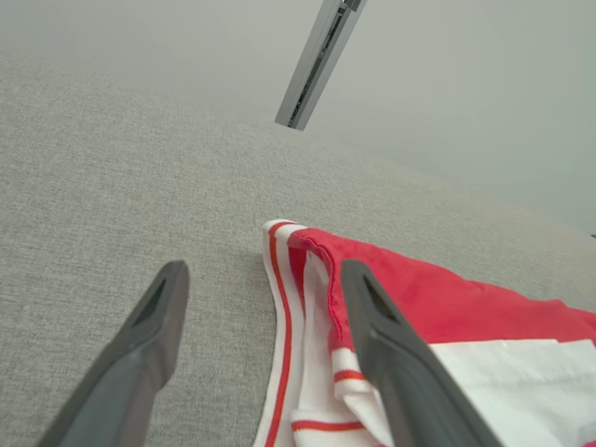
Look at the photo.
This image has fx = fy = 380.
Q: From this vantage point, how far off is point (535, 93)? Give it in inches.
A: 33.6
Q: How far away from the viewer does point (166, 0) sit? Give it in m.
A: 0.628
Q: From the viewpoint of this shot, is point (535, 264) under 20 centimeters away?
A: no
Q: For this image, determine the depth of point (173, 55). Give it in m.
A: 0.682
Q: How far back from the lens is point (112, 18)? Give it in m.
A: 0.628
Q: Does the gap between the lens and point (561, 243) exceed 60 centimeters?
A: no
